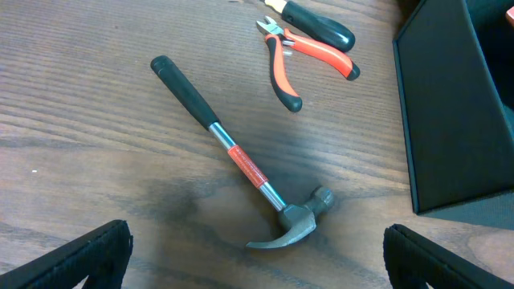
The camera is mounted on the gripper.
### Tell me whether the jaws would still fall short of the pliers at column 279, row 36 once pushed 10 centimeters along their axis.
yes

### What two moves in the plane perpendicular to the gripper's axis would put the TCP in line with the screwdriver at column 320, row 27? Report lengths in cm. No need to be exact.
6 centimeters right, 6 centimeters up

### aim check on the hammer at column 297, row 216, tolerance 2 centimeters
no

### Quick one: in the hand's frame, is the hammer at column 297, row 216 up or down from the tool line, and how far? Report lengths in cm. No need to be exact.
4 centimeters down

